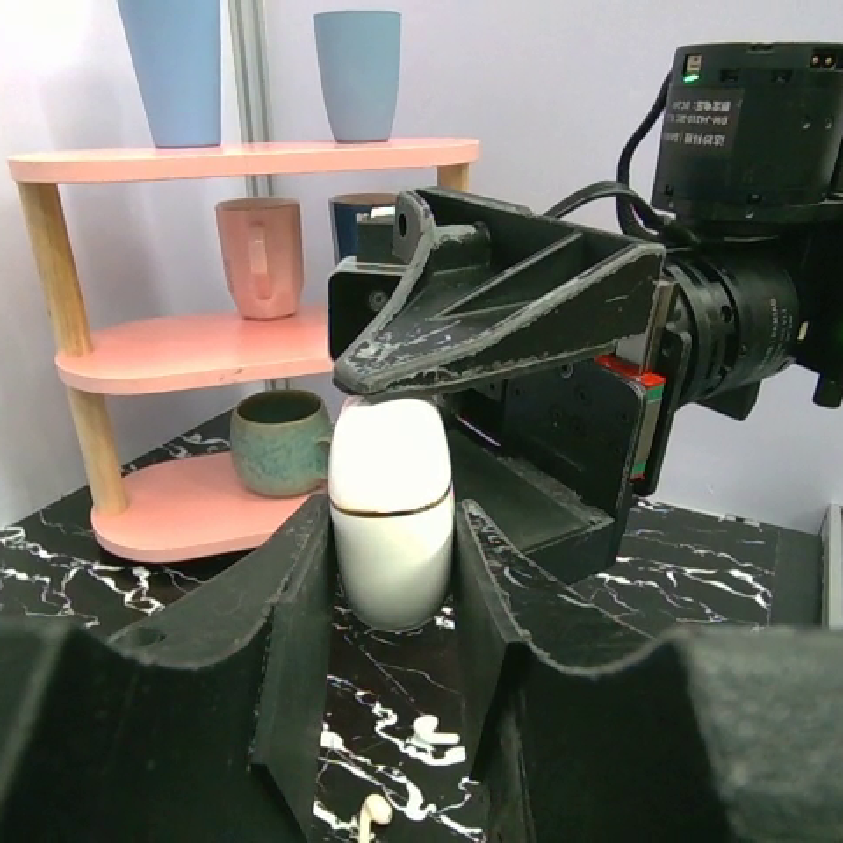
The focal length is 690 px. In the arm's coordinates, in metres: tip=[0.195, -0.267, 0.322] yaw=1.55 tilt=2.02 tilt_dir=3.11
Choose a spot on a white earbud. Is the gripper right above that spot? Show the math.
White earbud: pixel (376, 812)
Going straight down, the gripper lands at: (392, 516)
Gap right in the image ≈ -0.019 m
Gap up in the image ≈ 0.157 m (measured in the arm's xy plane; from this camera angle, the point appears below the landing spot)
Image right, in the arm's axes = (cos(yaw), sin(yaw)) = (cos(1.55), sin(1.55)) = (0.021, 1.000)
Image up, in the arm's axes = (-sin(yaw), cos(yaw)) = (-1.000, 0.021)
Move = gap right × image right + gap up × image up = -0.019 × (0.021, 1.000) + 0.157 × (-1.000, 0.021) = (-0.157, -0.016) m
New position = tip + move = (0.195, -0.267) + (-0.157, -0.016) = (0.038, -0.283) m
Length of the move = √((-0.157)² + (-0.016)²) = 0.158 m
Lined up (within 0.02 m)? 0.158 ≥ 0.02, so no
